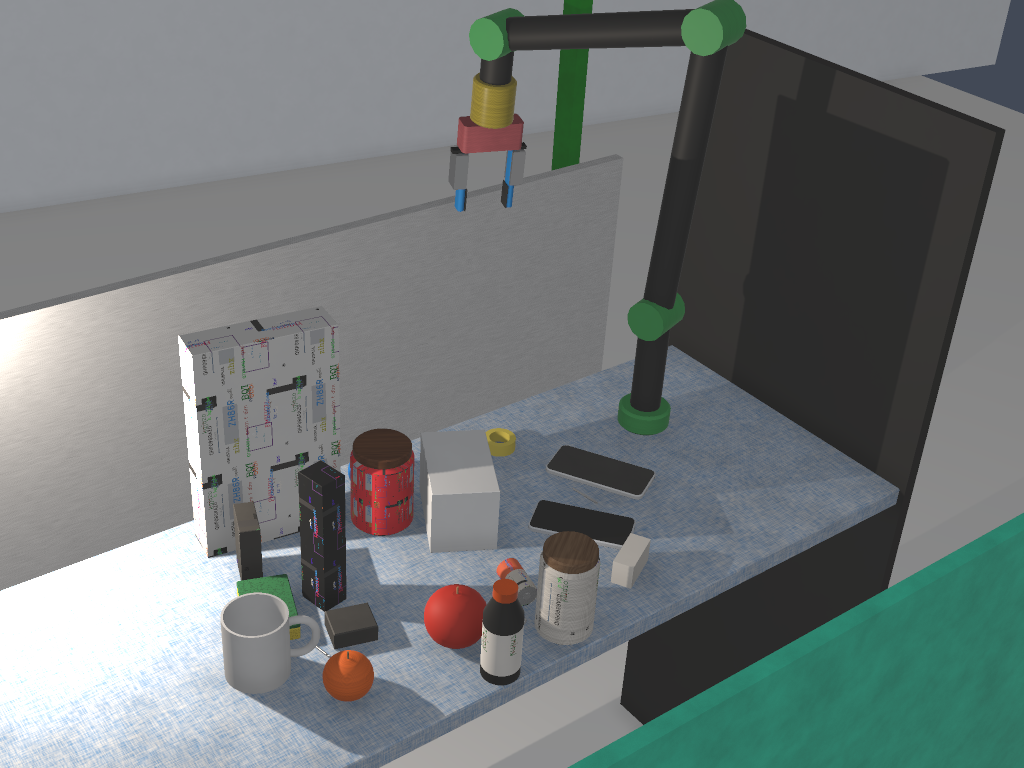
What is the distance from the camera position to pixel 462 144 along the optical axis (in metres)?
2.102

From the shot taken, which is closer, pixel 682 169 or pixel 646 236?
pixel 682 169

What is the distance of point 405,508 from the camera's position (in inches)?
74.75

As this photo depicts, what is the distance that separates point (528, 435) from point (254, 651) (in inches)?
26.30

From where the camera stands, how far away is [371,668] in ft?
5.353

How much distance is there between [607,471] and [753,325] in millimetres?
376

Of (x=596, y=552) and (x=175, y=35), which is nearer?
(x=596, y=552)

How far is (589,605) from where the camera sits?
1716 mm

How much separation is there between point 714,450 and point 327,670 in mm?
776

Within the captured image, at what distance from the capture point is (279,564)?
1847 millimetres

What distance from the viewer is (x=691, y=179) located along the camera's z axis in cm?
193.6

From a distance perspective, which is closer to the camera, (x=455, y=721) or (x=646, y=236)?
(x=455, y=721)

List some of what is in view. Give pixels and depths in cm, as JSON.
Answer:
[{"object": "mug", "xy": [260, 653], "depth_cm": 161.1}, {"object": "box", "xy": [248, 541], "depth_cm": 175.9}]

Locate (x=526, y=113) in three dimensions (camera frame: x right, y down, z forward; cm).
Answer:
(5.8, -108.1, 549.7)

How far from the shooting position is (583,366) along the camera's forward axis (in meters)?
2.588

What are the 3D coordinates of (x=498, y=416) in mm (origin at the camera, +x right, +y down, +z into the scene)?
(-21, 52, 2183)

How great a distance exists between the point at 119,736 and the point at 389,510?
476 millimetres

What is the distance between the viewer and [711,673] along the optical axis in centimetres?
258.8
